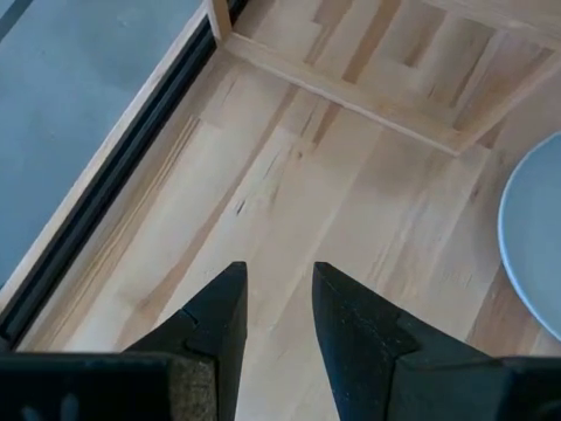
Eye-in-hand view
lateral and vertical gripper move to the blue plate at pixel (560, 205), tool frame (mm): 246 to the right, 44 down
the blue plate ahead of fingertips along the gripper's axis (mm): 198
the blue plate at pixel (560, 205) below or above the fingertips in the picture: above
